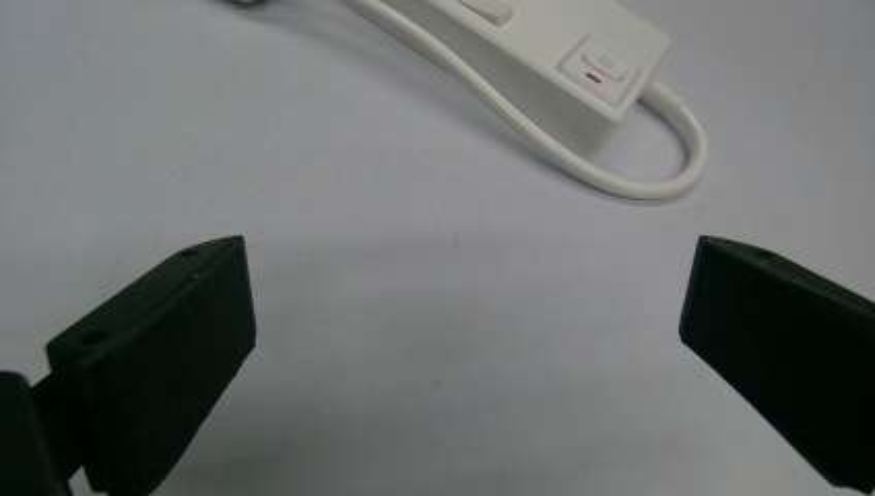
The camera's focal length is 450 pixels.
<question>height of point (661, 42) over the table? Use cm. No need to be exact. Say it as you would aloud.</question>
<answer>Two centimetres</answer>
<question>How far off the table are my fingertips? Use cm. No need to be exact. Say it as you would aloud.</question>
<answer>Three centimetres</answer>
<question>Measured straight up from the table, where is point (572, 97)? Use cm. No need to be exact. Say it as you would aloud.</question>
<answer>Two centimetres</answer>
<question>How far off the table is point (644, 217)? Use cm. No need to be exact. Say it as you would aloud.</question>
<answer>Zero centimetres</answer>
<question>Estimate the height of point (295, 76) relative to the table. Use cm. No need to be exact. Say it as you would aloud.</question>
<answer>Zero centimetres</answer>
